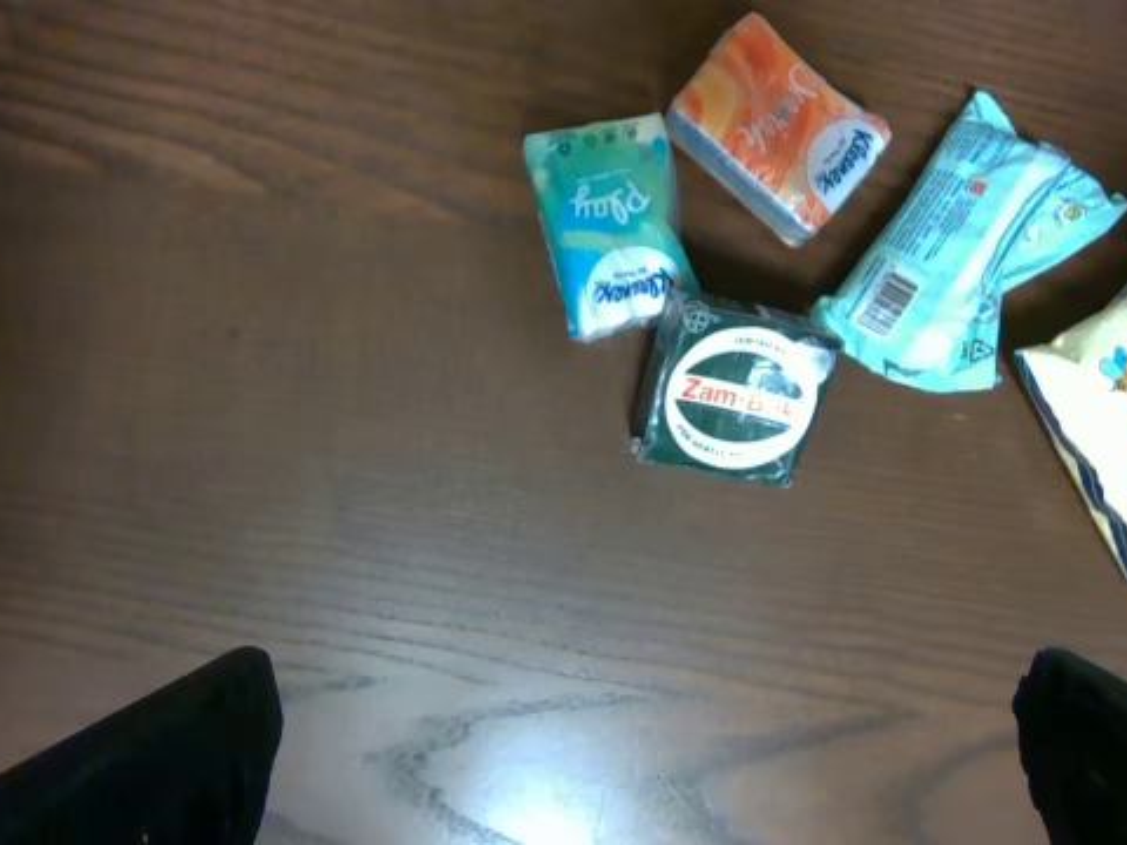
[request] Which piece, right or left, would the orange pack land in if the picture were sliced top to bottom at a point between the teal packet at pixel <1006, 210> and the orange pack?
[reply] left
[request] Between the claim that the teal packet at pixel <1006, 210> is further left than the orange pack and the claim that the orange pack is further left than the teal packet at pixel <1006, 210>, which is correct, the second claim or the first claim?
[reply] the second claim
